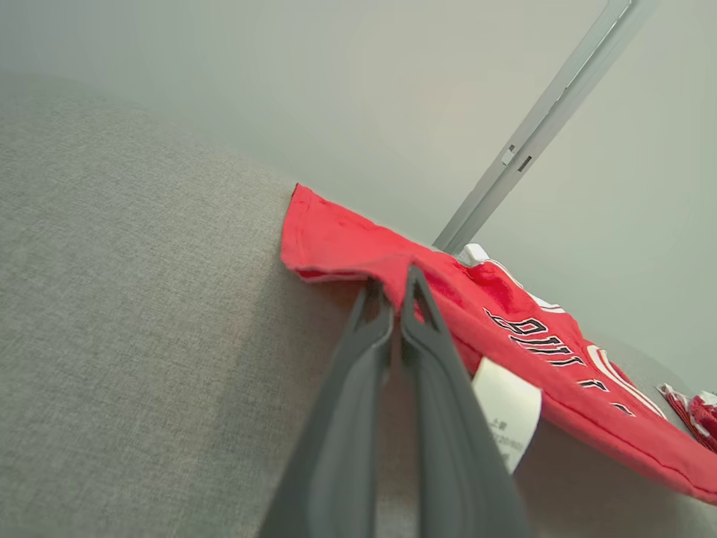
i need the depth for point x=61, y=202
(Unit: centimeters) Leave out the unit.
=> 23.4
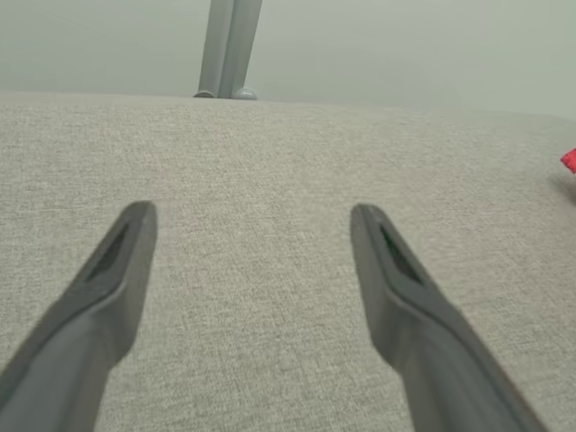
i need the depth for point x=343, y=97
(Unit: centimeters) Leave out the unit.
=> 79.8
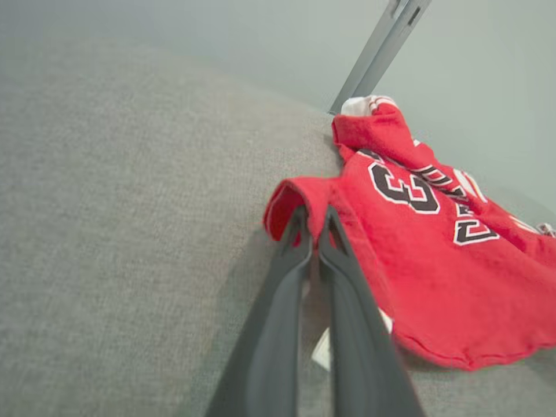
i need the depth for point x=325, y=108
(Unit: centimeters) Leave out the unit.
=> 66.0
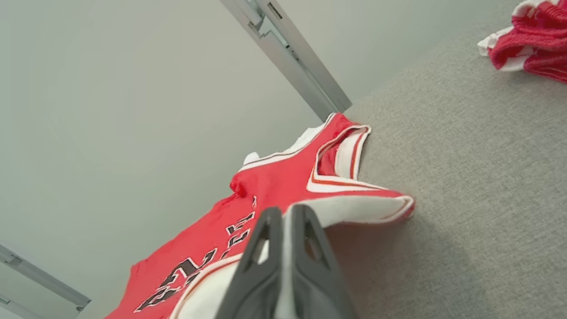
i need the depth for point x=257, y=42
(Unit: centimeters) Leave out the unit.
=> 72.3
